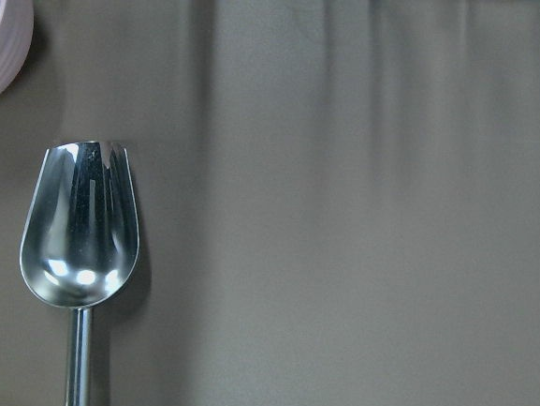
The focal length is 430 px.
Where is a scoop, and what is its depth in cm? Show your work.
Location: (79, 248)
Edge pixels: (21, 268), (113, 293)
Apparent span = sqrt((113 - 21)**2 + (293 - 268)**2) = 95 px
Physical span ~ 7.7 cm
Distance = focal length * physical span / apparent span = 430 * 7.7 / 95 = 34.9 cm
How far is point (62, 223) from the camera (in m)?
0.363
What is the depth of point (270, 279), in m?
0.391
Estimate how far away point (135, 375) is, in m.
0.389
